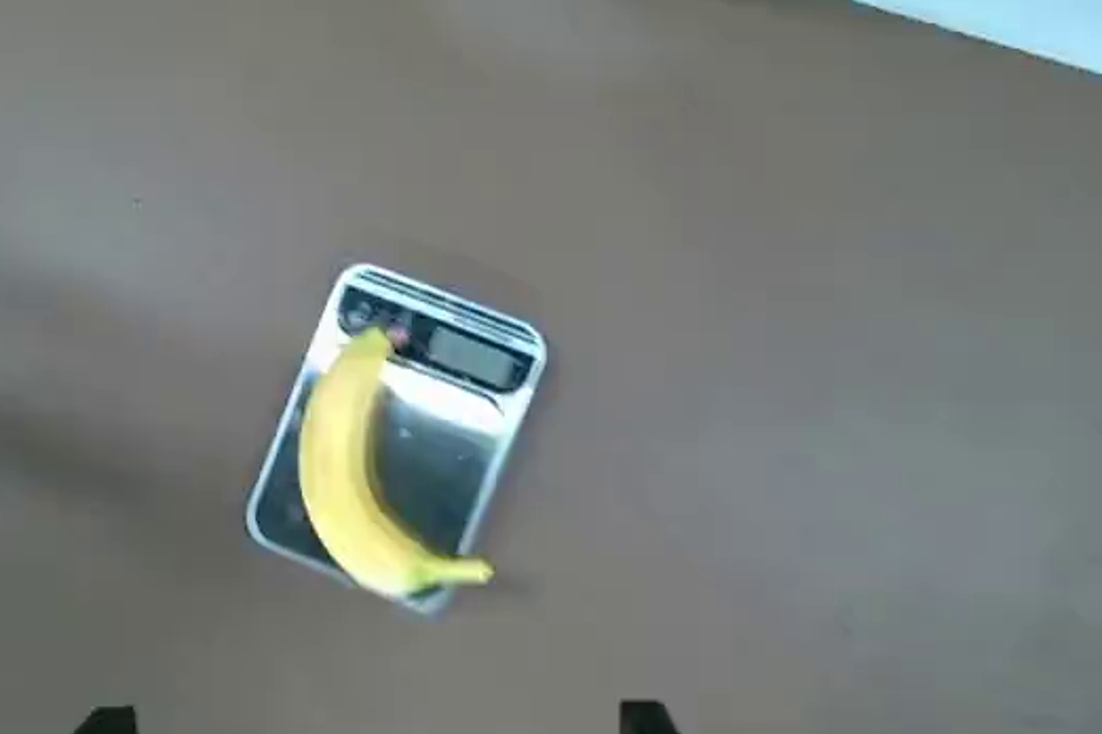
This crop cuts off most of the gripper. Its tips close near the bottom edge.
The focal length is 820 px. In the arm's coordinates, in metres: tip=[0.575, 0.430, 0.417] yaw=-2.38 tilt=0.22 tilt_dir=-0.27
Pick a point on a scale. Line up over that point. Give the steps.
Scale: pixel (459, 382)
Spot straight below the gripper: (488, 543)
Offset right in the picture ≈ -0.016 m
Offset up in the picture ≈ 0.106 m
Picture right, in the arm's axes = (cos(yaw), sin(yaw)) = (cos(-2.38), sin(-2.38)) = (-0.724, -0.690)
Picture up, in the arm's axes = (-sin(yaw), cos(yaw)) = (0.690, -0.724)
Move = offset right × picture right + offset up × picture up = -0.016 × (-0.724, -0.690) + 0.106 × (0.690, -0.724) = (0.085, -0.066) m
New position = tip + move = (0.575, 0.430) + (0.085, -0.066) = (0.660, 0.364) m
Distance to move = √(0.085² + (-0.066)²) = 0.108 m
Lined up before the move (within 0.02 m)? 0.108 ≥ 0.02, so no
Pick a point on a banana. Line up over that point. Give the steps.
Banana: pixel (378, 555)
Spot straight below the gripper: (488, 543)
Offset right in the picture ≈ -0.065 m
Offset up in the picture ≈ -0.003 m
Picture right, in the arm's axes = (cos(yaw), sin(yaw)) = (cos(-2.38), sin(-2.38)) = (-0.724, -0.690)
Picture up, in the arm's axes = (-sin(yaw), cos(yaw)) = (0.690, -0.724)
Move = offset right × picture right + offset up × picture up = -0.065 × (-0.724, -0.690) + (-0.003) × (0.690, -0.724) = (0.045, 0.047) m
New position = tip + move = (0.575, 0.430) + (0.045, 0.047) = (0.620, 0.477) m
Distance to move = √(0.045² + 0.047²) = 0.065 m
Lined up before the move (within 0.02 m)? 0.065 ≥ 0.02, so no
